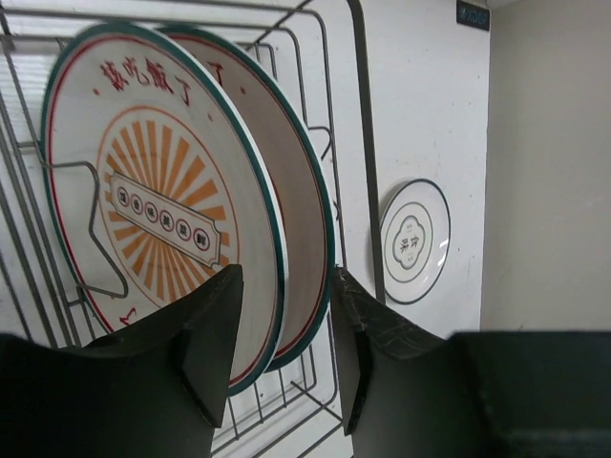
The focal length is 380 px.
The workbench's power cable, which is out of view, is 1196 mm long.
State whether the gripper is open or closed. Open
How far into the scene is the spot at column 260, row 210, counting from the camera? 15.2 centimetres
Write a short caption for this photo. A robot gripper reaches toward patterned plates standing in a wire rack.
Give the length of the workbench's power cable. The workbench's power cable is 1196 mm long.
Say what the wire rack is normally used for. Holding and drying dishes
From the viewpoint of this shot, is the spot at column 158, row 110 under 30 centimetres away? yes
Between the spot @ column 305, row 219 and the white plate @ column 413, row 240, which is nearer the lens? the spot @ column 305, row 219
